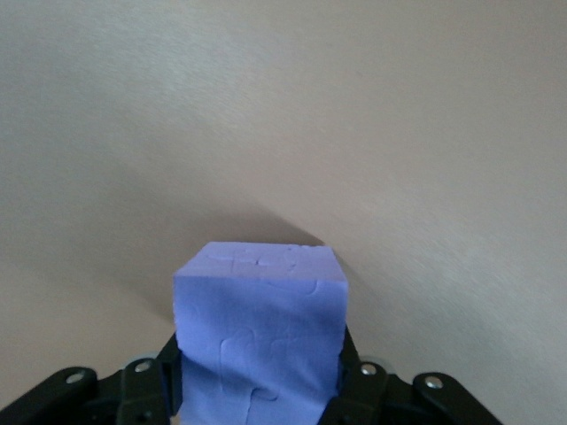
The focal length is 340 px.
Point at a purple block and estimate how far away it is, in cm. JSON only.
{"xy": [260, 307], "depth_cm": 11.7}
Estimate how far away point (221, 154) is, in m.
0.173
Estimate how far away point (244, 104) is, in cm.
17.0
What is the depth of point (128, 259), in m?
0.180
